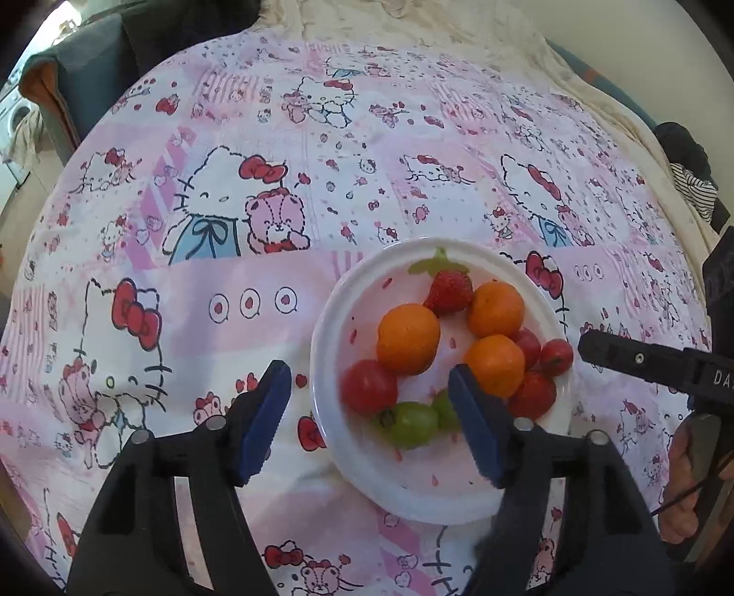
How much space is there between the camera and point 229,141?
219mm

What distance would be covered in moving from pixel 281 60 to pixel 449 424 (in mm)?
538

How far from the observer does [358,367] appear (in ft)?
0.498

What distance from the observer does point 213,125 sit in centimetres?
22.0

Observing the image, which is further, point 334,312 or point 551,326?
point 551,326

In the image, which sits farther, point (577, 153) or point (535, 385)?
point (577, 153)

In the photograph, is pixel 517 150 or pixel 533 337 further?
pixel 517 150

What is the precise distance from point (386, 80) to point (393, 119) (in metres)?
0.123

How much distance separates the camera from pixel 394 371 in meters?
0.158

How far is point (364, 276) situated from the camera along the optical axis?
0.592ft

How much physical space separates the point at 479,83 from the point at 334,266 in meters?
0.525

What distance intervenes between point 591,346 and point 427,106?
1.161 ft

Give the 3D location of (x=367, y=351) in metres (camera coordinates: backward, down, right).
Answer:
(-0.176, 0.036, -0.001)

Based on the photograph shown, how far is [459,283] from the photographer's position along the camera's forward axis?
0.618 feet

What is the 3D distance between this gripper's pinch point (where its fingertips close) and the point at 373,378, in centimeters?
2.0

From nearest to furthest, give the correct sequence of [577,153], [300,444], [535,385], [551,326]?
[300,444] → [535,385] → [551,326] → [577,153]

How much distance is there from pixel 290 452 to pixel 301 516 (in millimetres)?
39

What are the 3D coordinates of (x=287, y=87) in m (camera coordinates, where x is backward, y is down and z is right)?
(-0.282, -0.267, -0.105)

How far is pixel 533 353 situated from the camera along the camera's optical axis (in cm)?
17.9

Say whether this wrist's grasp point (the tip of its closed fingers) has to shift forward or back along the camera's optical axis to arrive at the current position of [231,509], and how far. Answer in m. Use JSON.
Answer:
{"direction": "back", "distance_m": 0.089}

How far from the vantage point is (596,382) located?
19.4cm

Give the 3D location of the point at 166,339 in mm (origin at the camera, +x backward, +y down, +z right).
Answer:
(-137, 27, -122)

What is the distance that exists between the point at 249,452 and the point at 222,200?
0.184m

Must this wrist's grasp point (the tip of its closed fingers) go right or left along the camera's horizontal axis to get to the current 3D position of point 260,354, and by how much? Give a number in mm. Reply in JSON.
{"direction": "left", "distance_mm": 64}

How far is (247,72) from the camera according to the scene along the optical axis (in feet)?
0.917

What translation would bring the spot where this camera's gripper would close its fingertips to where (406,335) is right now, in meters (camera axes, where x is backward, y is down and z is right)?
(-0.023, -0.012, 0.021)

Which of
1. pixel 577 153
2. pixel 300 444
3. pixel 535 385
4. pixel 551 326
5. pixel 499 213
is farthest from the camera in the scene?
pixel 577 153
